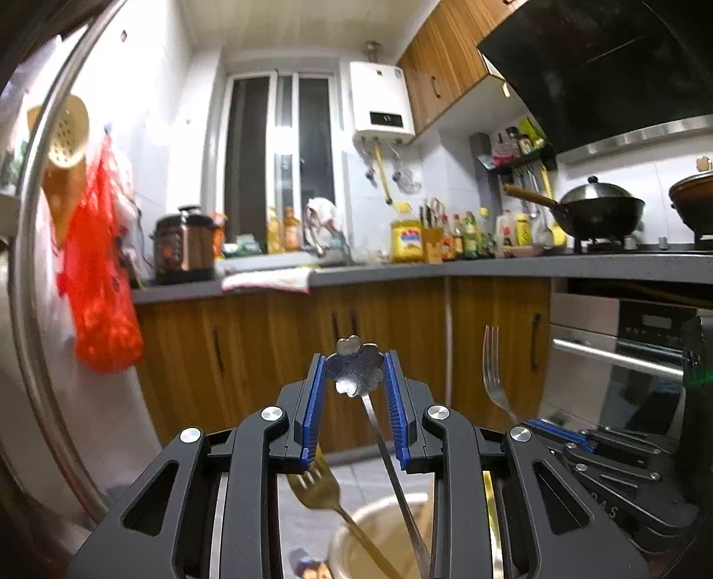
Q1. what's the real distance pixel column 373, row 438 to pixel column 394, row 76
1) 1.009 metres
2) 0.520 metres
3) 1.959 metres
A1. 3

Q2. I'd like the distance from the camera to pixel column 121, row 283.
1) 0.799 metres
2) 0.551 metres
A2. 2

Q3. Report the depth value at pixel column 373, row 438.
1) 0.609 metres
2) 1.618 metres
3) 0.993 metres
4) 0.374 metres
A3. 3

